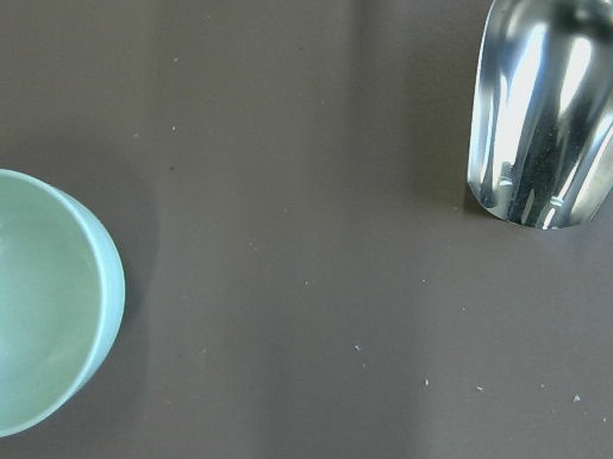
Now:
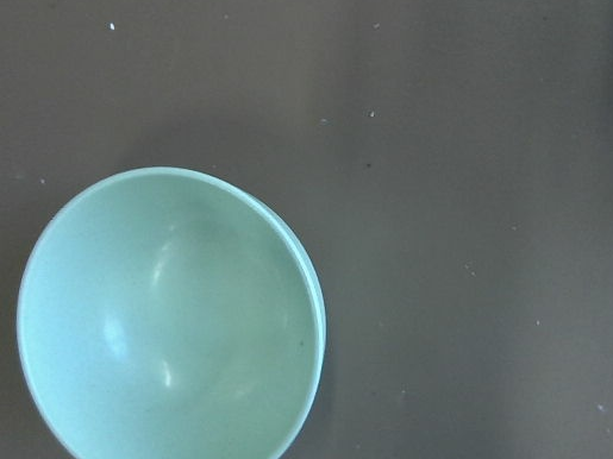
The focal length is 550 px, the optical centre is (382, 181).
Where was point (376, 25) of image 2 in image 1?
[175, 59]
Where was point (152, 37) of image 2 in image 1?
out of view
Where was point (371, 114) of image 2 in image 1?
[173, 128]
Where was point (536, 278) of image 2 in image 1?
[303, 248]
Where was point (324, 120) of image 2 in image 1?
[136, 134]
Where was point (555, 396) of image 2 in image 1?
[322, 342]
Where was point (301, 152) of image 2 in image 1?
[119, 161]
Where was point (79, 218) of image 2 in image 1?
out of view
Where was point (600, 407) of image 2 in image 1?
[357, 347]
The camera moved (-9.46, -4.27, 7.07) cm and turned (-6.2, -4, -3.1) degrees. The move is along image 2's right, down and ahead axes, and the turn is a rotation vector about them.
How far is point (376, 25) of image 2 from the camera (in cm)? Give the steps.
Match in image 1: (175, 59)
Lens distortion: small
With the camera's turn undone = (175, 59) rotated by (6.2, 4, 3.1) degrees = (221, -12)
Parallax in x = 221 − 376 = -155 px
Pixels from centre = 221 − 382 = -161 px
Depth = (focal length × move right − pixels from centre × move ahead) / parallax = (550 × (-9.46) − (-161) × 7.07) / (-155) = (-5203 − (-1138.27)) / (-155) = -4064.73 / (-155) = 26.2 cm
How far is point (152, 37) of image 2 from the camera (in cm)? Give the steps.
Match in image 1: out of view, so can't triangulate
Depth ≈ 28.2 cm
